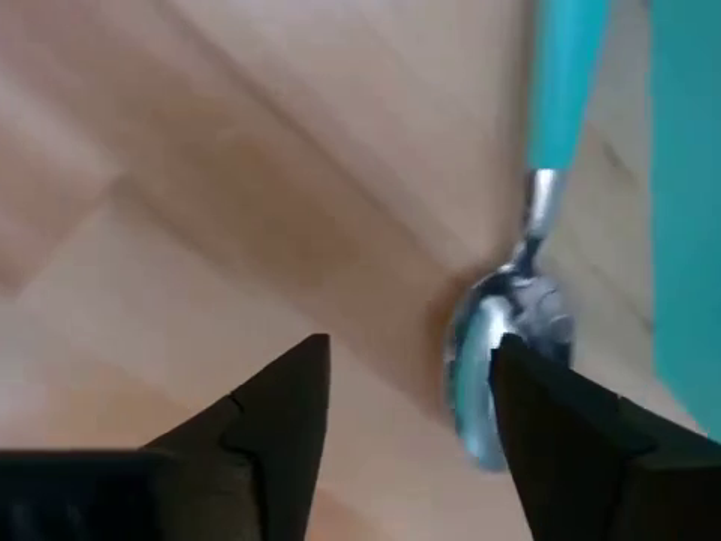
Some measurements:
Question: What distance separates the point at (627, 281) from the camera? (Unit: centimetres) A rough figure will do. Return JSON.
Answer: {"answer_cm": 14}

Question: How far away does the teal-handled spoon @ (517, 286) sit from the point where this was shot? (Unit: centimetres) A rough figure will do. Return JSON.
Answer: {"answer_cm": 13}

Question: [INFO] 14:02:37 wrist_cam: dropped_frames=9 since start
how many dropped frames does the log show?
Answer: 9 frames

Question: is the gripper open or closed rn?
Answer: Open

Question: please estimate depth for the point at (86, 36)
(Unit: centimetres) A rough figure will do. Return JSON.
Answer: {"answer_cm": 10}

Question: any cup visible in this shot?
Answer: No, no cup visible

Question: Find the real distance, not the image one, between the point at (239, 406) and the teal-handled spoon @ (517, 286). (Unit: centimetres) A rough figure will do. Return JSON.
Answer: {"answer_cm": 9}

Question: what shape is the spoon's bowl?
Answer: It's a rounded oval.

